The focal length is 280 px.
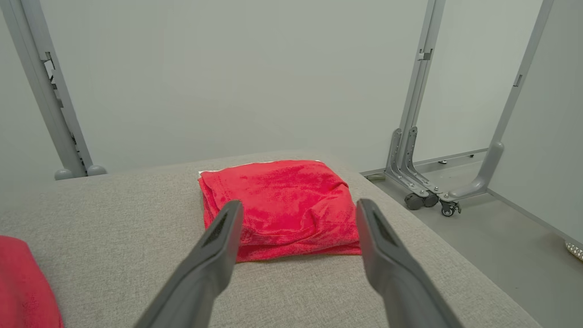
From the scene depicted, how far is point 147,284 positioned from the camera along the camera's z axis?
232 mm

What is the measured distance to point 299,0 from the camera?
74.0 centimetres

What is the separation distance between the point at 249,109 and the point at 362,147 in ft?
1.43

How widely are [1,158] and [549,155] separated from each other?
1407 mm

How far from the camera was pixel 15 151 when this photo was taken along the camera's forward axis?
2.102ft

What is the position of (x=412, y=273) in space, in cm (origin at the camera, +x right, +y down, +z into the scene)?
(3.3, 3.0, 7.4)

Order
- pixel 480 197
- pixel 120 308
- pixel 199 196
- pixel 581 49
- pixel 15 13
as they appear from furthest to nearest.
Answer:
pixel 480 197 → pixel 581 49 → pixel 15 13 → pixel 199 196 → pixel 120 308

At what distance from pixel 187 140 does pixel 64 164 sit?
0.972 feet

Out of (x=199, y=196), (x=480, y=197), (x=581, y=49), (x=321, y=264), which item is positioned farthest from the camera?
(x=480, y=197)

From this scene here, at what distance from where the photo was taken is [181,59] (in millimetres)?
695

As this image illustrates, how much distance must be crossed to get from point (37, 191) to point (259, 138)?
0.55 m

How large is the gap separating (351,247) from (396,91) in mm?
819

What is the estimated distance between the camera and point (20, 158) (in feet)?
2.13

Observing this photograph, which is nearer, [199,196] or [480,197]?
[199,196]

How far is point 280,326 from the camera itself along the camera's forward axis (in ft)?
0.68

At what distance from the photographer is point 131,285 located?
0.754 ft

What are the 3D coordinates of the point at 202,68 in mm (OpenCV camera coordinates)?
(-223, -238, 720)

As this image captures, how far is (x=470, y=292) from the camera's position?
25.8 centimetres

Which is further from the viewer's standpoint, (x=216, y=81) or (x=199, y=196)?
(x=216, y=81)

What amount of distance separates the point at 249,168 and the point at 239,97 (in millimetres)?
472

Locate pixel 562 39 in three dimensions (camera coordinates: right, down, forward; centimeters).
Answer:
(70.8, -32.7, 72.0)

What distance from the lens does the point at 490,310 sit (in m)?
0.24
